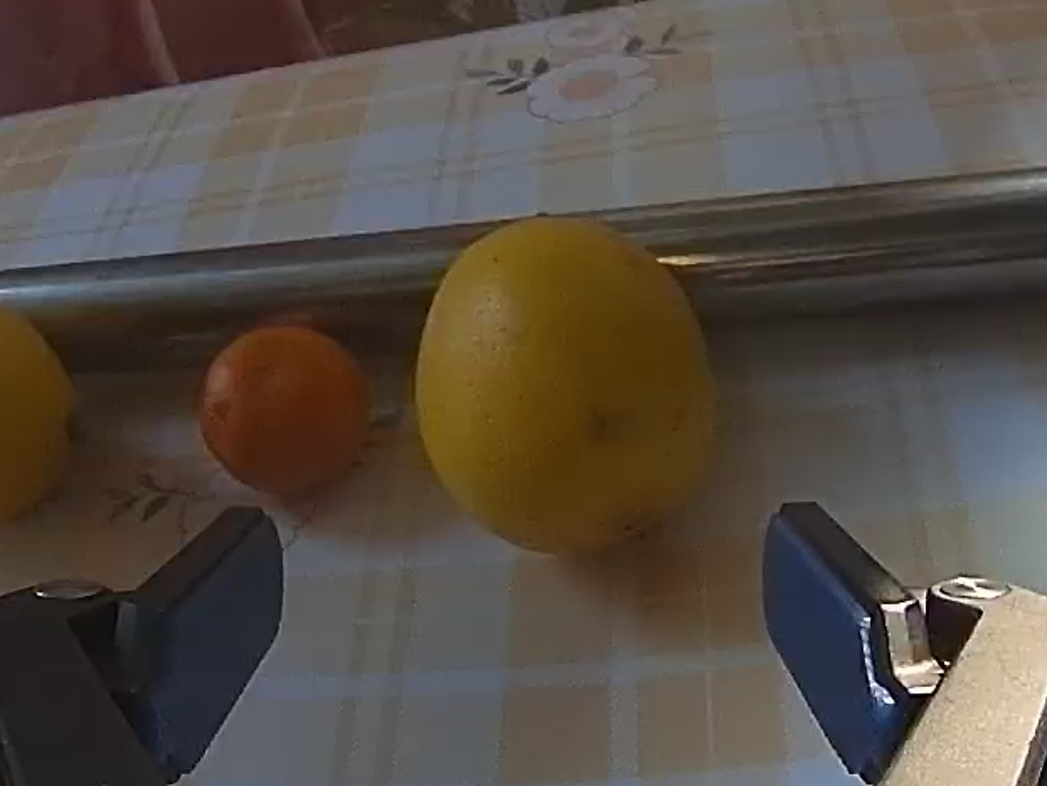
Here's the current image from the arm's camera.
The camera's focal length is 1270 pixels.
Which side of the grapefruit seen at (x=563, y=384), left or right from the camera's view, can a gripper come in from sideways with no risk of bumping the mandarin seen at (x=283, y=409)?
Right

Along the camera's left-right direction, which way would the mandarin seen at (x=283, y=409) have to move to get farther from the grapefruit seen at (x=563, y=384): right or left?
Left

